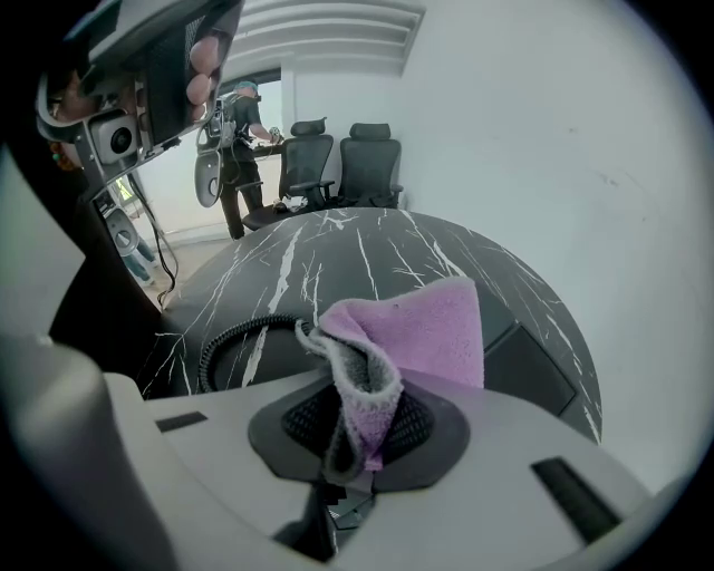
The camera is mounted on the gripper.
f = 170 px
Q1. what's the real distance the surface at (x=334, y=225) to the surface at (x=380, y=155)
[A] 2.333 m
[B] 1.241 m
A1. [B] 1.241 m

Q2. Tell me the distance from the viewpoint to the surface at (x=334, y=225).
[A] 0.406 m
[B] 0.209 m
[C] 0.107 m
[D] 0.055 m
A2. [A] 0.406 m

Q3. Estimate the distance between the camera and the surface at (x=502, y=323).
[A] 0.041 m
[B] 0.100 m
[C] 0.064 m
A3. [B] 0.100 m

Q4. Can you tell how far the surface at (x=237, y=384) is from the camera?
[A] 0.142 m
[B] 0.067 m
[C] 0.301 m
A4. [A] 0.142 m

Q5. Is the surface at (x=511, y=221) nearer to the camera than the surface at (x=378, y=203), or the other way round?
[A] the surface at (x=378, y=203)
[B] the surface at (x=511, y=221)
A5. [B] the surface at (x=511, y=221)

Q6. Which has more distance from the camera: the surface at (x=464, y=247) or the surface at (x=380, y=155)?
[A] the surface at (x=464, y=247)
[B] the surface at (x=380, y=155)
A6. [B] the surface at (x=380, y=155)

